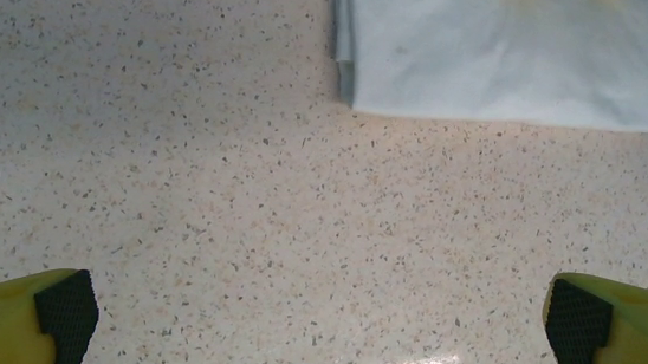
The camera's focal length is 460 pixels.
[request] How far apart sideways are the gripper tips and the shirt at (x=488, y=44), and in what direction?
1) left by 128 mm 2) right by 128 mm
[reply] 2
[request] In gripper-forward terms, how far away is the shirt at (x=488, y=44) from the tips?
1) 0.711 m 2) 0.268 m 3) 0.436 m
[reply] 2
